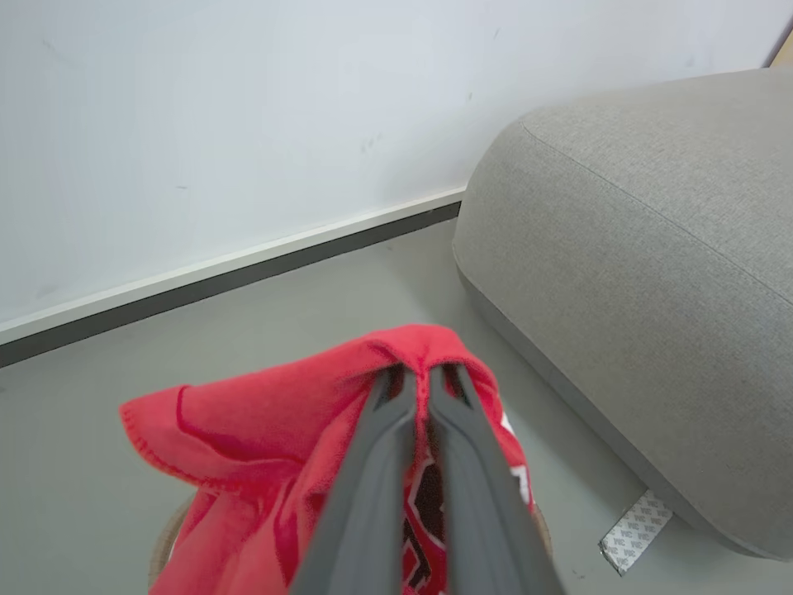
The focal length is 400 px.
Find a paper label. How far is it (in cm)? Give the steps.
Pixel: (634, 530)
Endpoints: (620, 518), (649, 544)
Apparent span = sqrt((649 - 620)^2 + (544 - 518)^2) = 39 px
Real span ≈ 4.6 cm
Depth = focal length * real span / apparent span = 400 * 4.6 / 39 = 47.2 cm
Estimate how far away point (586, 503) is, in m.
0.516
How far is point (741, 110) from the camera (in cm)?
47.8
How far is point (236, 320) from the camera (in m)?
0.640
